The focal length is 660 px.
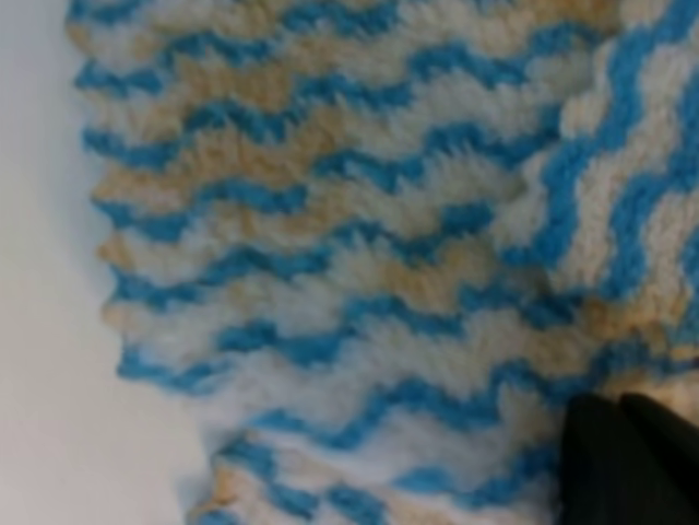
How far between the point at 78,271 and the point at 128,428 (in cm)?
3.1

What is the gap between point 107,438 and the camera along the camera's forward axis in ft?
0.414

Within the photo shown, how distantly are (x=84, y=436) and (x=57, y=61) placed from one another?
2.69 inches

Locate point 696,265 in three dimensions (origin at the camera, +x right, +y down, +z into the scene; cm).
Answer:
(6.6, -0.3, 12.4)

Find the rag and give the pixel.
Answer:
(360, 253)

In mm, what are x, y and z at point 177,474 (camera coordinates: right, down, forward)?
(-30, 36, 127)

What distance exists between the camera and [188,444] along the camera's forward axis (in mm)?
127

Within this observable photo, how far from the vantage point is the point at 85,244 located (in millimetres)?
122

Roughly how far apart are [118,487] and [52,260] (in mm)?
44

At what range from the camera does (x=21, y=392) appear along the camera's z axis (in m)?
0.126

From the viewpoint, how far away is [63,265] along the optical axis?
0.122m

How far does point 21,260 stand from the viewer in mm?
122

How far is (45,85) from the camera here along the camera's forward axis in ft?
0.387

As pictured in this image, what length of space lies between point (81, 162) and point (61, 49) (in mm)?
20

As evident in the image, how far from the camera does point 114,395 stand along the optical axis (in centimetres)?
12.5
